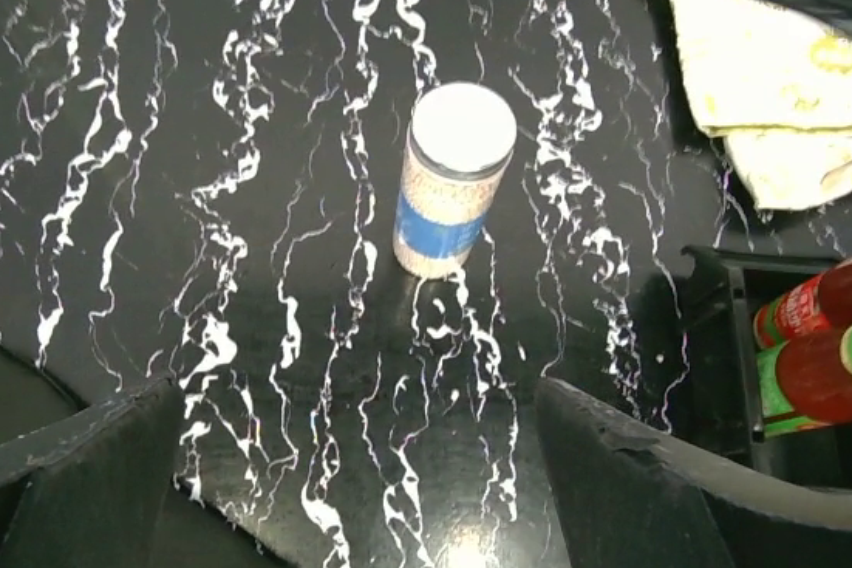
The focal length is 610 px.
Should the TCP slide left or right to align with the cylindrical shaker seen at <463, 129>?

The answer is right.

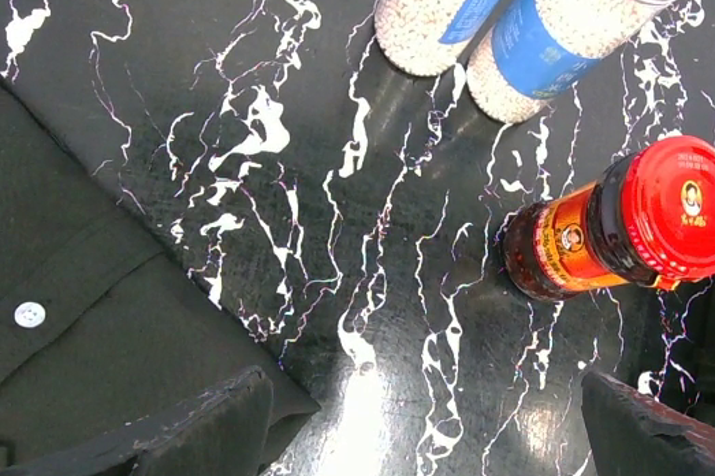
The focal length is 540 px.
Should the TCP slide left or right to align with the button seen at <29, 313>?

The answer is left.

